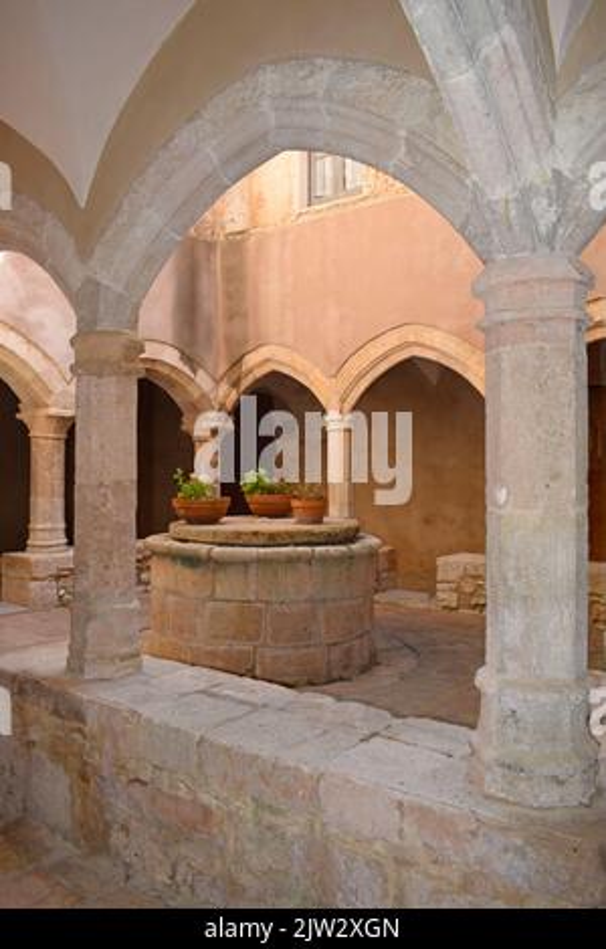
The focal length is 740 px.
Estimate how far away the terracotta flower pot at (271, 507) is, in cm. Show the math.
Opposite edges: (247, 506), (291, 506)
True size ≈ 38.5 cm
Apparent size = 291 - 247 = 44 px
Depth = focal length × true size / apparent size = 740 × 38.5 / 44 = 647.5 cm
